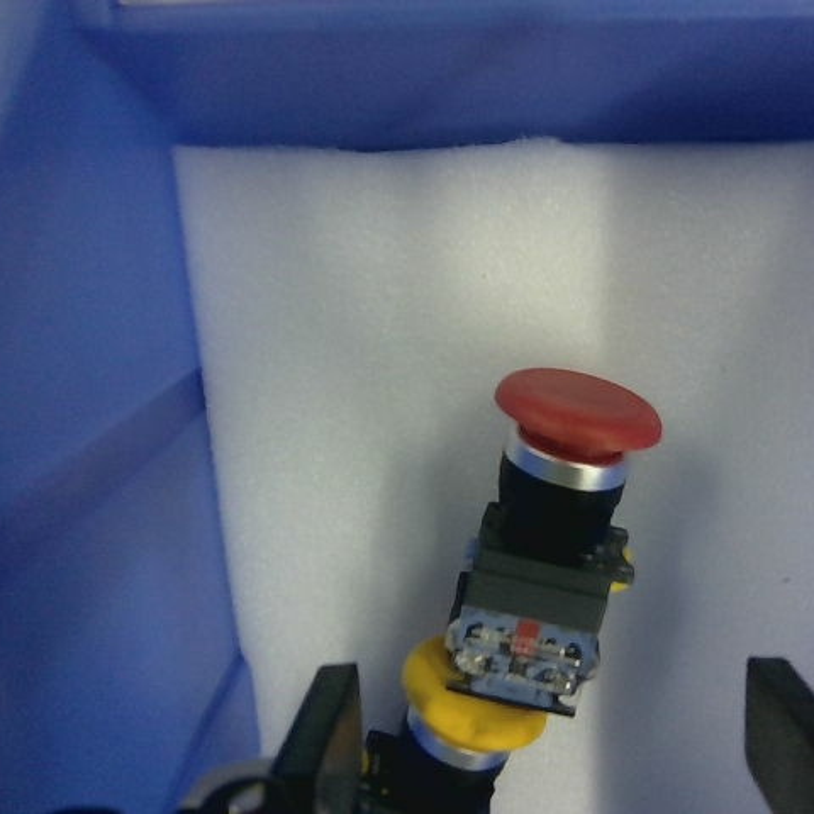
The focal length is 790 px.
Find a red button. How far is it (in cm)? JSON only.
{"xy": [577, 416], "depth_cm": 16.7}
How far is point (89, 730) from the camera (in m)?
0.15
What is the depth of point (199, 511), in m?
0.20
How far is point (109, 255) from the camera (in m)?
0.16
